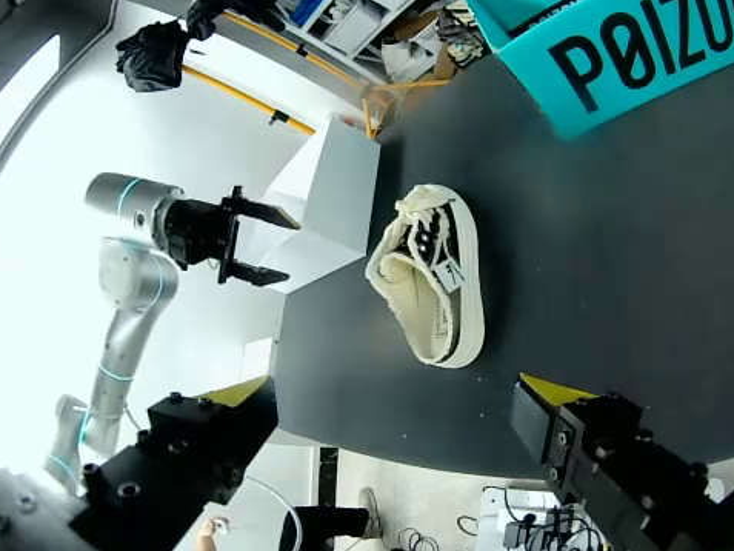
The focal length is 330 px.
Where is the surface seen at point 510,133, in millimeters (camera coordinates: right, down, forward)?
(201, -205, 399)

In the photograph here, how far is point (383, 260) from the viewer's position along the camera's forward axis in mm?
373

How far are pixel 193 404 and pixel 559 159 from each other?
1.340ft

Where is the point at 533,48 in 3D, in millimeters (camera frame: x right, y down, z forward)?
(152, -215, 220)

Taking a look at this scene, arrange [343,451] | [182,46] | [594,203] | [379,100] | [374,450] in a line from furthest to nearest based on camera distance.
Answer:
[379,100] → [343,451] → [182,46] → [374,450] → [594,203]

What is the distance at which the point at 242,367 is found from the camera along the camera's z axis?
4.999 feet

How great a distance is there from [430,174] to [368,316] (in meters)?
0.261

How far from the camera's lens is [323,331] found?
654 millimetres

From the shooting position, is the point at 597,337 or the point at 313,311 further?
the point at 313,311

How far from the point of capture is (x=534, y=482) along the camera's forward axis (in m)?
0.772

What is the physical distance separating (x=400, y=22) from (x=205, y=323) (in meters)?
2.541

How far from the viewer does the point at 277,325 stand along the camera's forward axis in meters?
1.733

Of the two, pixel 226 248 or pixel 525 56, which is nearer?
pixel 525 56

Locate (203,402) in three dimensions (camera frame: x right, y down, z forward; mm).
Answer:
(-46, 35, 77)

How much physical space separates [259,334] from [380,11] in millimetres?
2284

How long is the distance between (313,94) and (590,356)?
244.4 centimetres

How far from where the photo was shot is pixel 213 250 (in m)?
0.392

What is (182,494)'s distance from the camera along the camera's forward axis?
5.1 centimetres

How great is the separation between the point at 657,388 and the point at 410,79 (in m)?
2.758

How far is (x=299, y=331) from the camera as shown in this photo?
2.461ft

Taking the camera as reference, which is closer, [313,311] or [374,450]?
[374,450]

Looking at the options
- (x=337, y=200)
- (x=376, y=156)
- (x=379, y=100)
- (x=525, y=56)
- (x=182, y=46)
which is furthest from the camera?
(x=379, y=100)

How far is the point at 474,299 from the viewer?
1.156 ft
